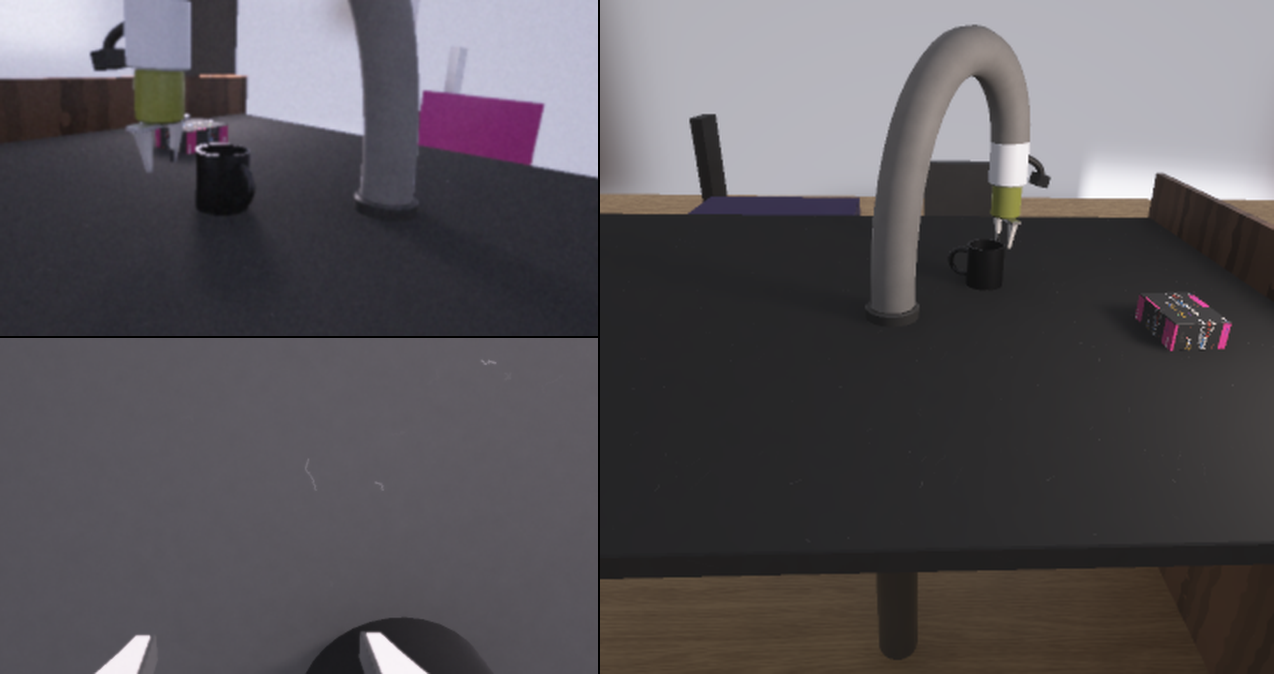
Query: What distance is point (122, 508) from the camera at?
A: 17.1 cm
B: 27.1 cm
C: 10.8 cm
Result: A
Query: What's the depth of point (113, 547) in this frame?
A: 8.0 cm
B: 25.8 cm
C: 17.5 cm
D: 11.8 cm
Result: C
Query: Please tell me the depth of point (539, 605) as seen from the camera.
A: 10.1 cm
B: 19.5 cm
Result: B
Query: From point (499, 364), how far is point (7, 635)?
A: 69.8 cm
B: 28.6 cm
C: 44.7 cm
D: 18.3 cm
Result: D
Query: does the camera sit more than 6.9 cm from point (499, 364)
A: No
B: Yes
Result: B
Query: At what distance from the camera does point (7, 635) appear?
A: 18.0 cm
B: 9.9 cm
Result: A
